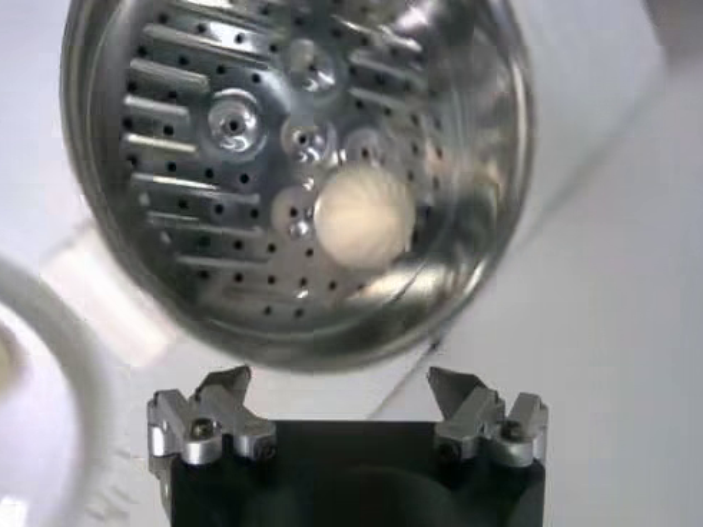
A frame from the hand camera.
Operator: Find the depth of pixel (x=563, y=123).
Robot: Roughly 25.8 inches.
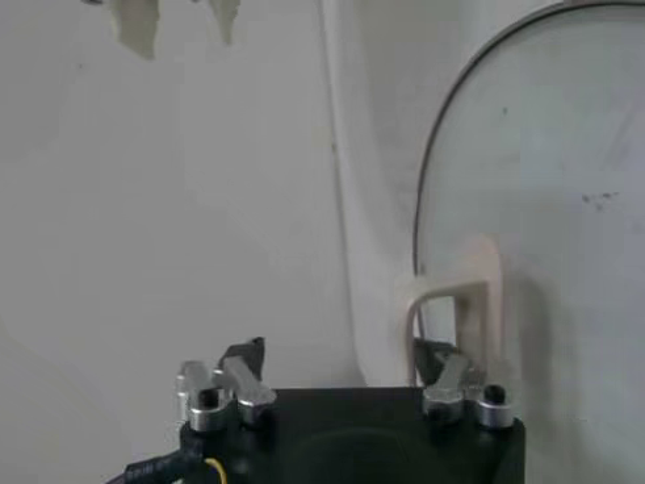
Operator: Find the depth of pixel (x=573, y=23).
Robot: Roughly 6.2 inches.
